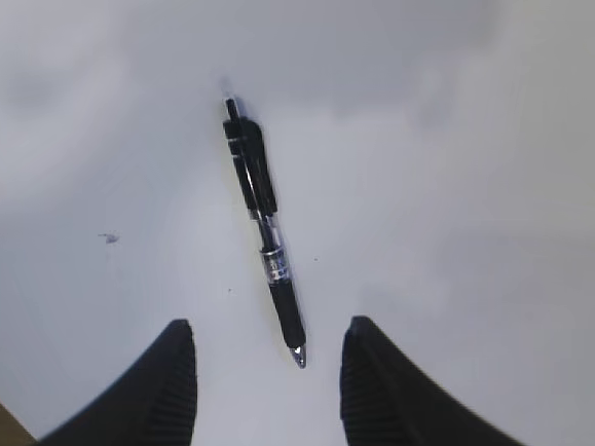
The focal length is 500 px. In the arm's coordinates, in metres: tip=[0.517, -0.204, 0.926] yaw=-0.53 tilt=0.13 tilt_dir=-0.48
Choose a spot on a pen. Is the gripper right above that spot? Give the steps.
Pen: pixel (242, 131)
Where the gripper would land: (226, 169)
Error right in the image ≈ 0.007 m
Error up in the image ≈ 0.019 m
Image right, in the arm's axes = (cos(yaw), sin(yaw)) = (cos(-0.53), sin(-0.53)) = (0.863, -0.506)
Image up, in the arm's axes = (-sin(yaw), cos(yaw)) = (0.506, 0.863)
Move = error right × image right + error up × image up = 0.007 × (0.863, -0.506) + 0.019 × (0.506, 0.863) = (0.016, 0.013) m
Goal = tip + move = (0.517, -0.204) + (0.016, 0.013) = (0.533, -0.191) m
Distance to move = √(0.016² + 0.013²) = 0.021 m
Lined up (within 0.02 m)? 0.021 ≥ 0.02, so no
